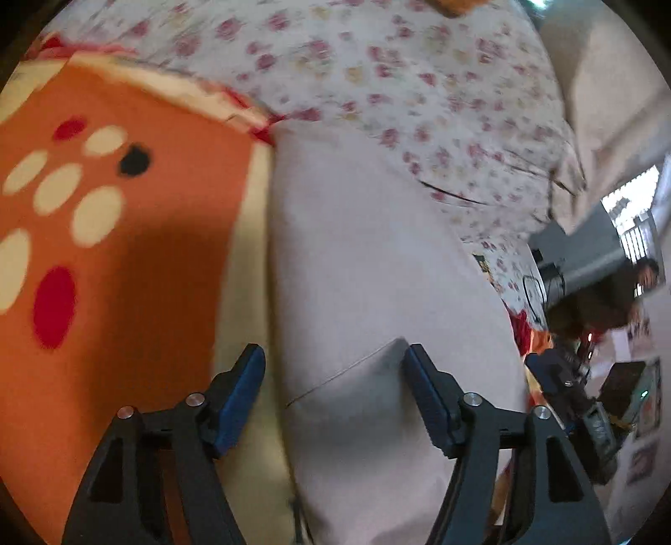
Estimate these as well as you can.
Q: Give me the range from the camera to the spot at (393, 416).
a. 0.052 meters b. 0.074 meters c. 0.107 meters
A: c
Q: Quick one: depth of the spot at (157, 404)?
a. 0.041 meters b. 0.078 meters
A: b
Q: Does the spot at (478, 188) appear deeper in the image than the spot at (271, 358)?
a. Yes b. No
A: a
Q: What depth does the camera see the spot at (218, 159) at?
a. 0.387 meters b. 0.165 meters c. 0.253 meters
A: b
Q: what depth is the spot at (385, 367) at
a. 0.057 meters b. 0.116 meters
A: b
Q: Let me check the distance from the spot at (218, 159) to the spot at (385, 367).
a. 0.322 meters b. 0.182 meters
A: b
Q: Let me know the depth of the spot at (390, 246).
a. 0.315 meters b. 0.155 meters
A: b
